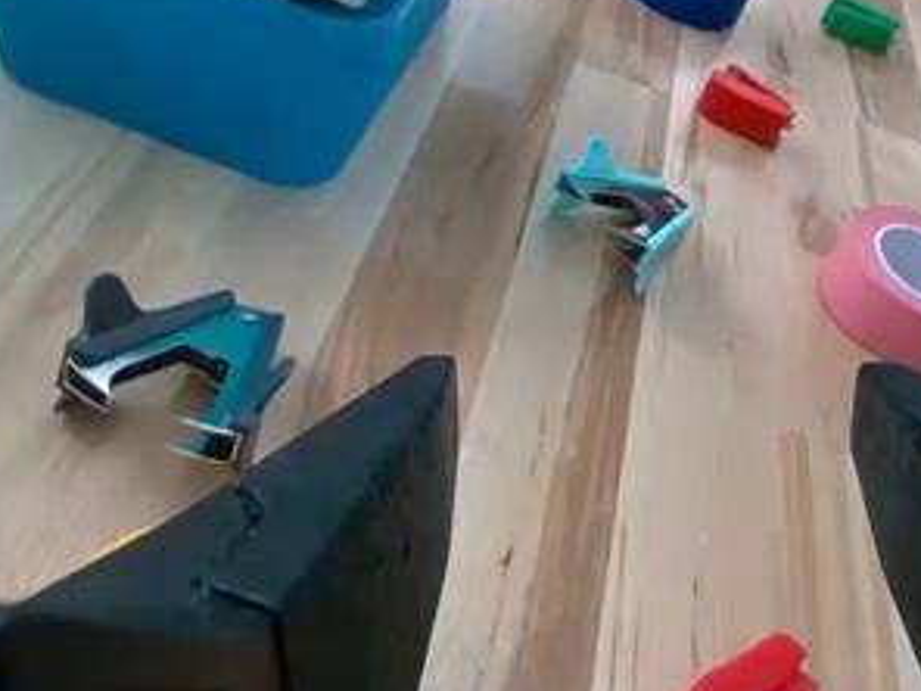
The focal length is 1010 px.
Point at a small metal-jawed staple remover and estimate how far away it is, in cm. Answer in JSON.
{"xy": [206, 334], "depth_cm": 24.4}
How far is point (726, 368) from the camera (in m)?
0.321
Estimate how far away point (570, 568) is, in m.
0.249
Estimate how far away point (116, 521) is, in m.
0.220
